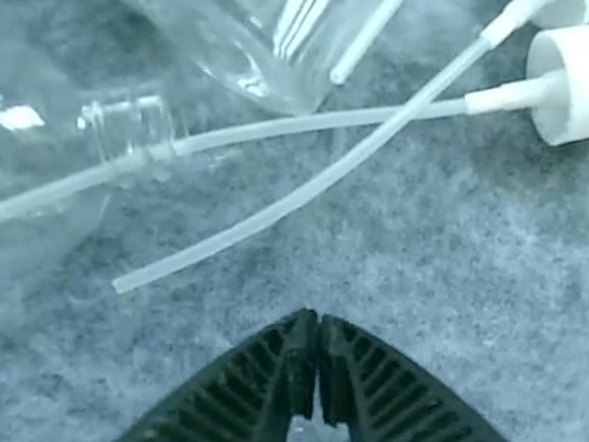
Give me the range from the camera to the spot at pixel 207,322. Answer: 141 millimeters.
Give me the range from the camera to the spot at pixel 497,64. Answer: 142 millimeters.
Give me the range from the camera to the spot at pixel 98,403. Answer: 141 millimeters.
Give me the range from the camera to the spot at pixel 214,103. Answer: 148 millimeters.
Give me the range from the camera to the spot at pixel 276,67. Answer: 147 millimeters.
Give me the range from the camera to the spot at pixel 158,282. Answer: 144 millimeters.
